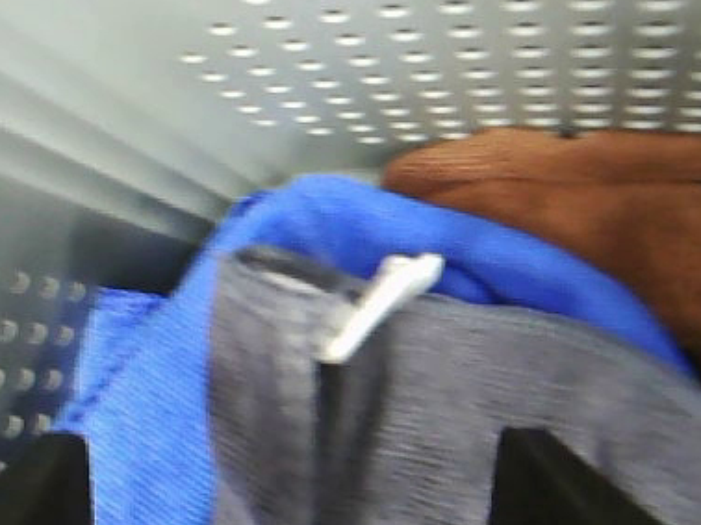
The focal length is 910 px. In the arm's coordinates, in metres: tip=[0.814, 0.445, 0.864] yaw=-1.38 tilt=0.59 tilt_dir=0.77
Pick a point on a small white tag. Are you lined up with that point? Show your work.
Small white tag: pixel (373, 301)
Where the gripper would land: (367, 464)
Offset right in the picture ≈ 0.005 m
Offset up in the picture ≈ 0.027 m
Picture right, in the arm's axes = (cos(yaw), sin(yaw)) = (cos(-1.38), sin(-1.38)) = (0.190, -0.982)
Picture up, in the arm's axes = (-sin(yaw), cos(yaw)) = (0.982, 0.190)
Move = offset right × picture right + offset up × picture up = 0.005 × (0.190, -0.982) + 0.027 × (0.982, 0.190) = (0.027, 0.000) m
New position = tip + move = (0.814, 0.445) + (0.027, 0.000) = (0.841, 0.445) m
Length of the move = √(0.027² + 0.000²) = 0.027 m
Lined up (within 0.02 m)? 0.027 ≥ 0.02, so no
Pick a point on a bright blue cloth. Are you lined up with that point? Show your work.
Bright blue cloth: pixel (143, 464)
Where the gripper would land: (367, 464)
Offset right in the picture ≈ -0.043 m
Offset up in the picture ≈ -0.002 m
Picture right, in the arm's axes = (cos(yaw), sin(yaw)) = (cos(-1.38), sin(-1.38)) = (0.190, -0.982)
Picture up, in the arm's axes = (-sin(yaw), cos(yaw)) = (0.982, 0.190)
Move = offset right × picture right + offset up × picture up = -0.043 × (0.190, -0.982) + (-0.002) × (0.982, 0.190) = (-0.010, 0.042) m
New position = tip + move = (0.814, 0.445) + (-0.010, 0.042) = (0.804, 0.487) m
Length of the move = √((-0.010)² + 0.042²) = 0.043 m
Lined up (within 0.02 m)? 0.043 ≥ 0.02, so no
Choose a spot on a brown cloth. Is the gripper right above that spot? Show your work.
Brown cloth: pixel (700, 242)
Where the gripper would land: (367, 464)
Offset right in the picture ≈ 0.059 m
Offset up in the picture ≈ 0.043 m
Picture right, in the arm's axes = (cos(yaw), sin(yaw)) = (cos(-1.38), sin(-1.38)) = (0.190, -0.982)
Picture up, in the arm's axes = (-sin(yaw), cos(yaw)) = (0.982, 0.190)
Move = offset right × picture right + offset up × picture up = 0.059 × (0.190, -0.982) + 0.043 × (0.982, 0.190) = (0.053, -0.050) m
New position = tip + move = (0.814, 0.445) + (0.053, -0.050) = (0.867, 0.395) m
Length of the move = √(0.053² + (-0.050)²) = 0.073 m
Lined up (within 0.02 m)? 0.073 ≥ 0.02, so no
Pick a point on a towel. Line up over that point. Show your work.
Towel: pixel (403, 503)
Where the gripper would land: (367, 464)
Offset right in the picture ≈ 0.006 m
Offset up in the picture ≈ -0.007 m
Picture right, in the arm's axes = (cos(yaw), sin(yaw)) = (cos(-1.38), sin(-1.38)) = (0.190, -0.982)
Picture up, in the arm's axes = (-sin(yaw), cos(yaw)) = (0.982, 0.190)
Move = offset right × picture right + offset up × picture up = 0.006 × (0.190, -0.982) + (-0.007) × (0.982, 0.190) = (-0.006, -0.007) m
New position = tip + move = (0.814, 0.445) + (-0.006, -0.007) = (0.808, 0.438) m
Length of the move = √((-0.006)² + (-0.007)²) = 0.009 m
Lined up already (within 0.02 m)? 0.009 < 0.02, so yes
